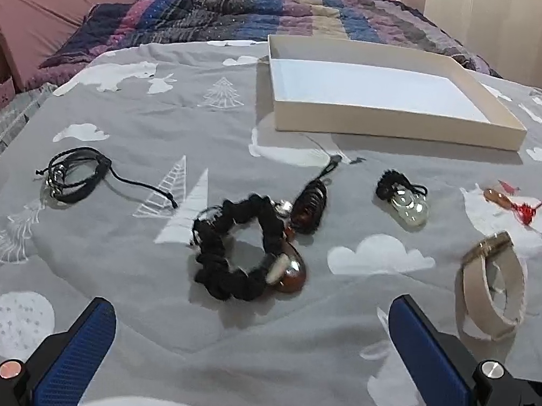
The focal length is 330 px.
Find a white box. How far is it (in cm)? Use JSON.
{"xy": [341, 87], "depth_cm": 41.0}
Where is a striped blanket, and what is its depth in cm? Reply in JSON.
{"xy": [203, 12], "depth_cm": 158.0}
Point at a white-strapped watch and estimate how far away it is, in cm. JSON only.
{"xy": [496, 249], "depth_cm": 18.4}
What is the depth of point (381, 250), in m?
0.226
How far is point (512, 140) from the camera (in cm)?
31.4
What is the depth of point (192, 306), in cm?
19.6
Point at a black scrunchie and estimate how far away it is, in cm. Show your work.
Pixel: (224, 283)
Edge pixels: (199, 248), (283, 246)
Size in the image = sqrt((283 - 199)^2 + (248 - 246)^2) = 84 px
Actual size ≈ 5.3 cm
Depth = focal length * actual size / size in the image = 330 * 5.3 / 84 = 20.8 cm
